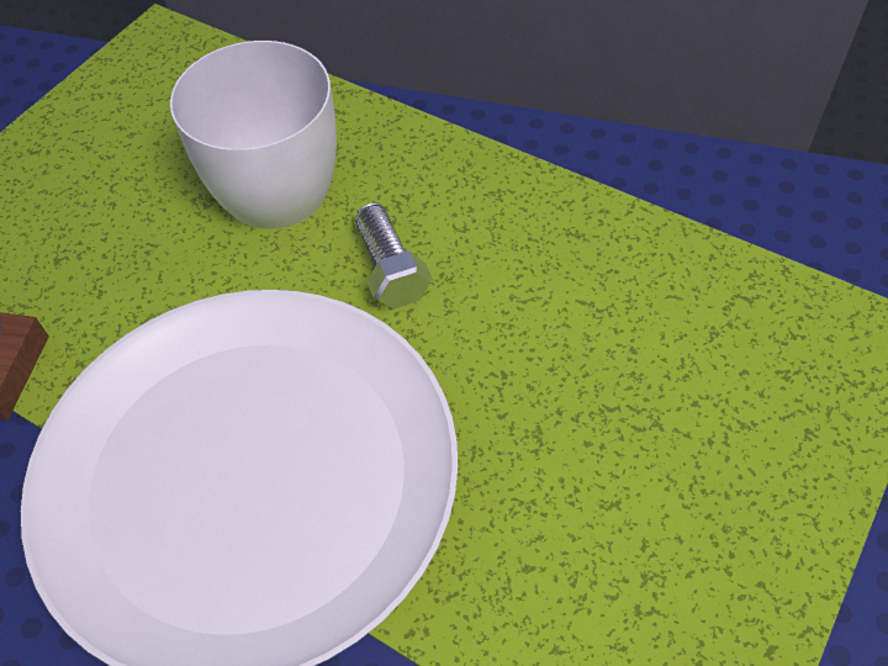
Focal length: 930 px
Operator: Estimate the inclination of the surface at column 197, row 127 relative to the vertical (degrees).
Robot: 6 deg
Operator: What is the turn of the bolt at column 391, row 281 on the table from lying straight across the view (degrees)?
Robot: 69 deg
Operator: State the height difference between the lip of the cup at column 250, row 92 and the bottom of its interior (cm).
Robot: 7.7 cm
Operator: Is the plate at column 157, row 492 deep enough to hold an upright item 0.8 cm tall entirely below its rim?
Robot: yes
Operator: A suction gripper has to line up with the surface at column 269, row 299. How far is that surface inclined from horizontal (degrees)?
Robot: 38 deg
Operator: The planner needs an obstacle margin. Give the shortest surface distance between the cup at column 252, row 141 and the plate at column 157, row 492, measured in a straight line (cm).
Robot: 5.2 cm
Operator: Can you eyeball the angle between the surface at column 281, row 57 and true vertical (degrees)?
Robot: 1 deg
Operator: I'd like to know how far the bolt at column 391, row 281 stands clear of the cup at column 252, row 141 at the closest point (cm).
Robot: 2.7 cm
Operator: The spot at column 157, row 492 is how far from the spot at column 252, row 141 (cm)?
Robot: 24.4 cm
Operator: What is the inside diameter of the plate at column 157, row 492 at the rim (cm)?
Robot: 21.2 cm
